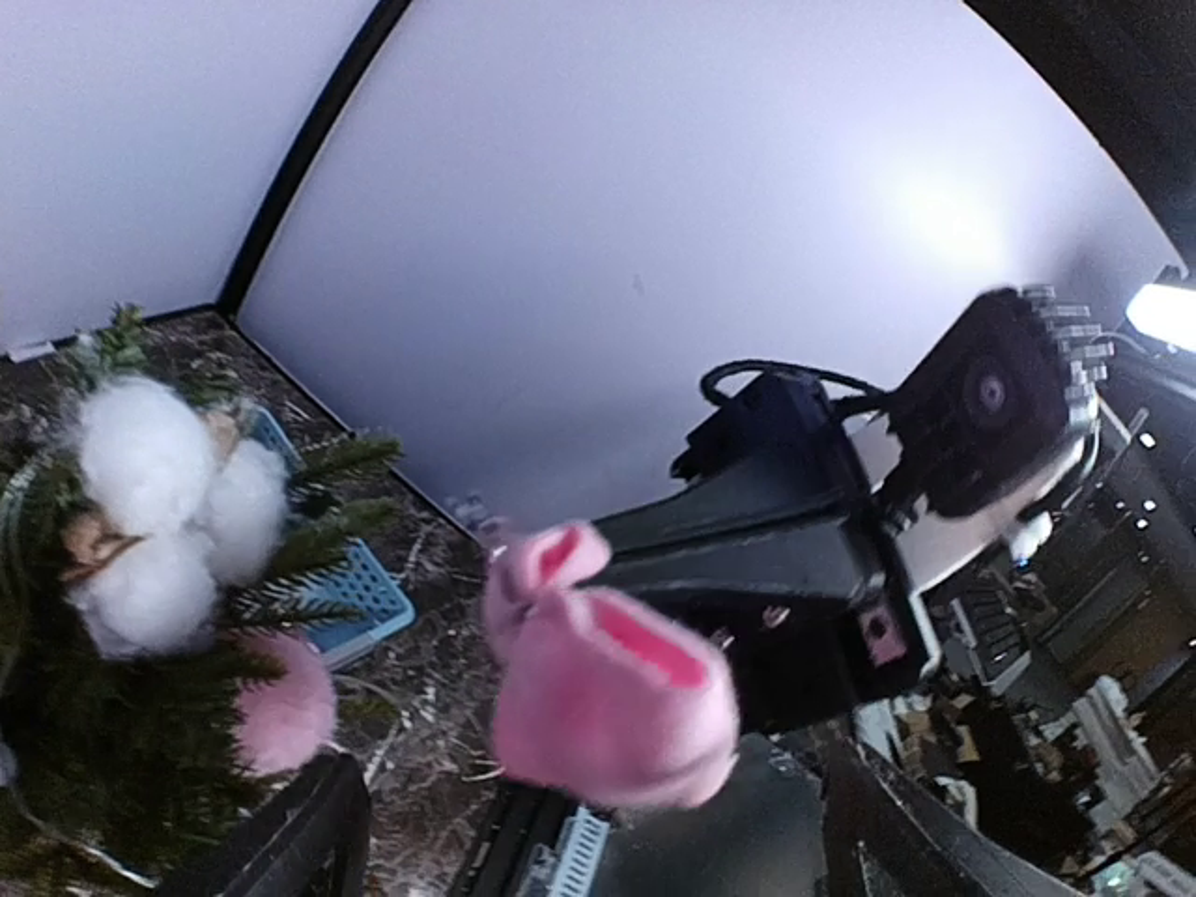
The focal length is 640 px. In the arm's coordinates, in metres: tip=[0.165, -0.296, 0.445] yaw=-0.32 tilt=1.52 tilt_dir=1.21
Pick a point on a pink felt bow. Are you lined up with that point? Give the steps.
Pink felt bow: pixel (617, 714)
Where the gripper would land if it went straight down: (597, 790)
Error right in the image ≈ -0.006 m (measured in the arm's xy plane; from this camera angle, the point appears right of the landing spot)
Error up in the image ≈ 0.004 m
Image right, in the arm's axes = (cos(yaw), sin(yaw)) = (cos(-0.32), sin(-0.32)) = (0.949, -0.315)
Image up, in the arm's axes = (-sin(yaw), cos(yaw)) = (0.315, 0.949)
Move = error right × image right + error up × image up = -0.006 × (0.949, -0.315) + 0.004 × (0.315, 0.949) = (-0.004, 0.006) m
Goal = tip + move = (0.165, -0.296) + (-0.004, 0.006) = (0.161, -0.290) m
Distance to move = √((-0.004)² + 0.006²) = 0.007 m
Lined up (within 0.02 m)? 0.007 < 0.02, so yes
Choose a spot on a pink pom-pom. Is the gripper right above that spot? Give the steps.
Pink pom-pom: pixel (288, 714)
Where the gripper would land if it went straight down: (597, 790)
Error right in the image ≈ -0.038 m
Error up in the image ≈ 0.064 m
Image right, in the arm's axes = (cos(yaw), sin(yaw)) = (cos(-0.32), sin(-0.32)) = (0.949, -0.315)
Image up, in the arm's axes = (-sin(yaw), cos(yaw)) = (0.315, 0.949)
Move = error right × image right + error up × image up = -0.038 × (0.949, -0.315) + 0.064 × (0.315, 0.949) = (-0.016, 0.073) m
Goal = tip + move = (0.165, -0.296) + (-0.016, 0.073) = (0.149, -0.223) m
Distance to move = √((-0.016)² + 0.073²) = 0.075 m
Lined up (within 0.02 m)? 0.075 ≥ 0.02, so no
